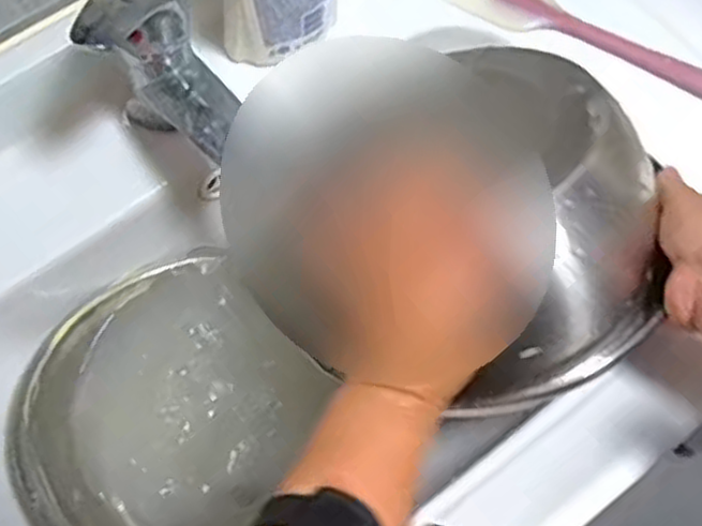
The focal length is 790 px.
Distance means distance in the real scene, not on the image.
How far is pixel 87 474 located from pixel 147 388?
73mm

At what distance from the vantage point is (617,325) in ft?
1.586

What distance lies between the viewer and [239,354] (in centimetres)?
59.2

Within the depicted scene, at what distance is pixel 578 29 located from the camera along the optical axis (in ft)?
2.062

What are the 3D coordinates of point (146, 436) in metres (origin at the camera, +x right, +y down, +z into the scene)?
(-0.149, 0.126, 0.567)

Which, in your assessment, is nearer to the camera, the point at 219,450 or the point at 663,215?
the point at 663,215

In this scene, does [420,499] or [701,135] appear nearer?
[420,499]

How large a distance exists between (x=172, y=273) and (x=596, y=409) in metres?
0.327

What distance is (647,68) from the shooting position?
0.629 m

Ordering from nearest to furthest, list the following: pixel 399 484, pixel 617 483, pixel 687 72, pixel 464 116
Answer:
1. pixel 399 484
2. pixel 617 483
3. pixel 464 116
4. pixel 687 72

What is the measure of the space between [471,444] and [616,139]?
212mm

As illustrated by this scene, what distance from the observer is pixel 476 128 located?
539mm

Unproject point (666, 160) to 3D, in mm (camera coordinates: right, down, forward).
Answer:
(247, -81, 642)

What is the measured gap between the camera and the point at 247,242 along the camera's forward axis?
617mm

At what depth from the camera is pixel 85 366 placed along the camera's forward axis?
0.578 m

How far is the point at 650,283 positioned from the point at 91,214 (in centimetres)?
39.0

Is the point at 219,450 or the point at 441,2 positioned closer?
the point at 219,450

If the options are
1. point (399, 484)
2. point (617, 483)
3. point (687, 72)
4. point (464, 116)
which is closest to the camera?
point (399, 484)

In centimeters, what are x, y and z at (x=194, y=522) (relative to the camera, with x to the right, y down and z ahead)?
(-11.0, 18.2, 54.9)

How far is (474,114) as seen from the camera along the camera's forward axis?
53.9 centimetres

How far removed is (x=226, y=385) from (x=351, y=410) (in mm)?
207

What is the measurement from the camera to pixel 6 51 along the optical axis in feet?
1.815

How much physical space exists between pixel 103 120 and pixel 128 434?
0.760ft
